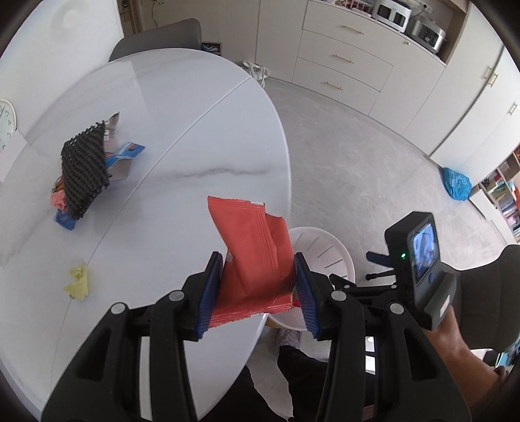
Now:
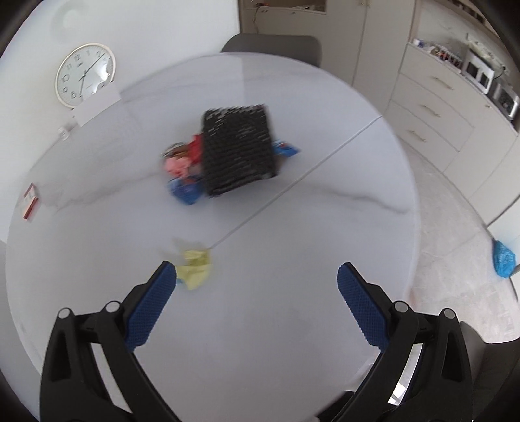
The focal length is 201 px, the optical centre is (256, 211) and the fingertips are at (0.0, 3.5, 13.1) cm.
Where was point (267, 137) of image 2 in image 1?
[100, 151]
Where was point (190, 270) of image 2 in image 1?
[75, 285]
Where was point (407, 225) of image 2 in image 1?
[271, 184]
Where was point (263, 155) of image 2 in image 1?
[97, 170]
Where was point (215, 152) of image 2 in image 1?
[71, 179]
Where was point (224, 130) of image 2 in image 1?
[75, 157]
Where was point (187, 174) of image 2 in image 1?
[64, 204]
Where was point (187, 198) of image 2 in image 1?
[66, 225]
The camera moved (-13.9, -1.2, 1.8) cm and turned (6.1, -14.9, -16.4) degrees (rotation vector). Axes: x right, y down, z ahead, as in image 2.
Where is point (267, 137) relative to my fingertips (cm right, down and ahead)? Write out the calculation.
Same point in image 1: (100, 151)
Lens distortion: too large to triangulate
Depth ≈ 23.8 cm
Right of the camera ≈ 1.4 cm
Down from the camera ≈ -9.3 cm
Offset = (right, down, depth) − fingertips = (1.4, -9.3, 23.8) − (0.0, 3.5, 13.1) = (1.4, -12.8, 10.7) cm
Is that point where the fingertips would close? no
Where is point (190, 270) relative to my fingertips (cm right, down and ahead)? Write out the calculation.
Same point in image 1: (75, 285)
Lens distortion: too large to triangulate
Depth ≈ 20.6 cm
Right of the camera ≈ -7.3 cm
Down from the camera ≈ 6.5 cm
Offset = (right, down, depth) − fingertips = (-7.3, 6.5, 20.6) − (0.0, 3.5, 13.1) = (-7.3, 3.0, 7.5) cm
Is that point where the fingertips would close? no
